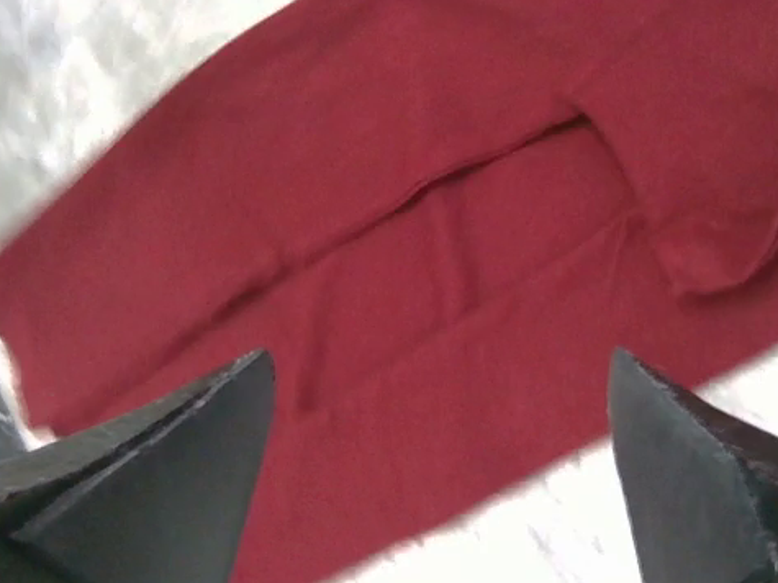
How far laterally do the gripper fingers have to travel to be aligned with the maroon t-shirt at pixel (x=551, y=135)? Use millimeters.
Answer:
Just about 46 mm right.
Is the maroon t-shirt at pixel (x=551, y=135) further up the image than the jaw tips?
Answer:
Yes.
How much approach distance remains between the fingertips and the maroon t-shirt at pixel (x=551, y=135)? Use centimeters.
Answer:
I'd say 16.4 cm.
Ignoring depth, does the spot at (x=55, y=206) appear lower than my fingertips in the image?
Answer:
No.
